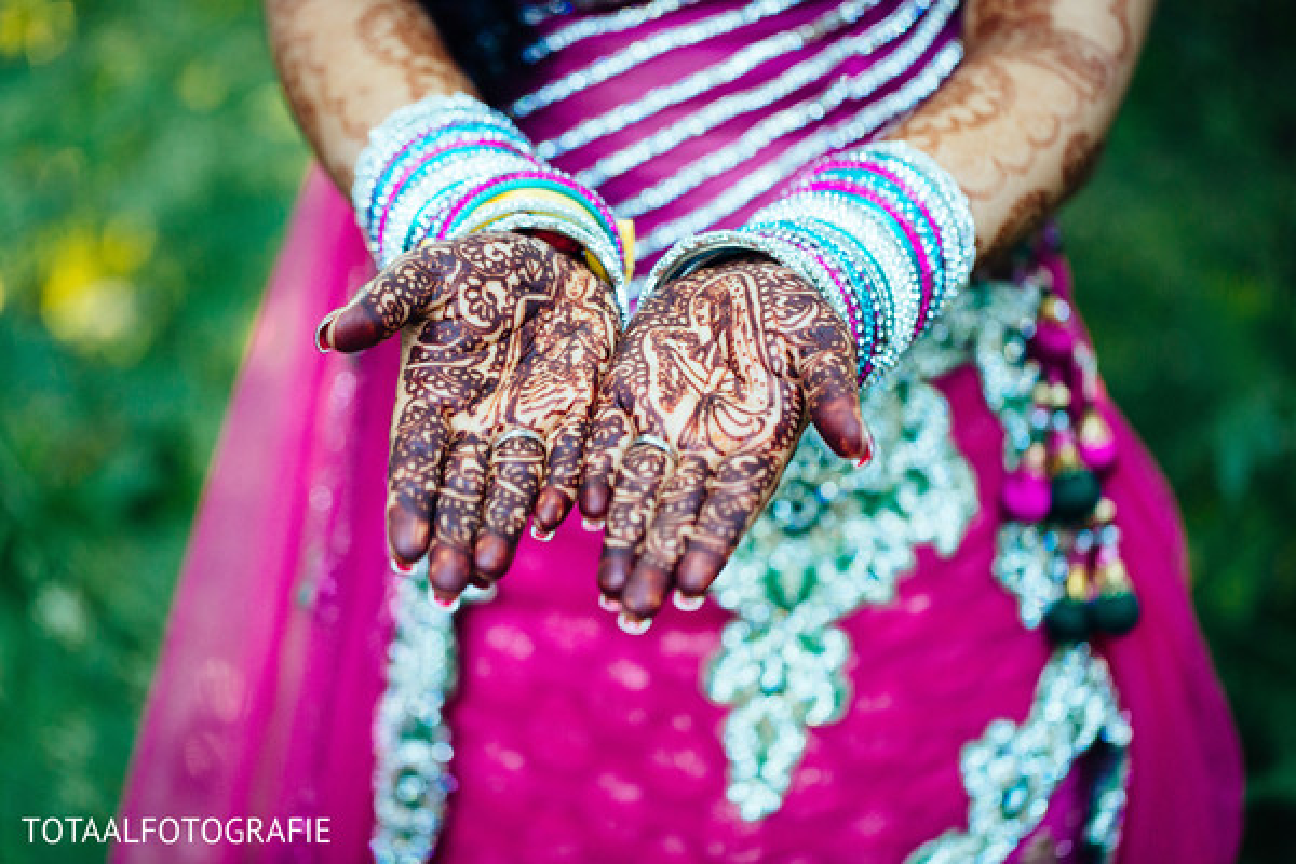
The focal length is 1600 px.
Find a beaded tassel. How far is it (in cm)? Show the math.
Pixel: (1070, 482)
Edge pixels: (1048, 292), (1087, 638)
Apparent span = sqrt((1087 - 1048)^2 + (638 - 292)^2) = 348 px
Actual span: about 20.0 cm
Depth = focal length * actual span / apparent span = 1600 * 20.0 / 348 = 92.0 cm
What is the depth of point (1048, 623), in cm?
92.6
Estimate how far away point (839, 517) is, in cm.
87.2
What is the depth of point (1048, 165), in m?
0.818
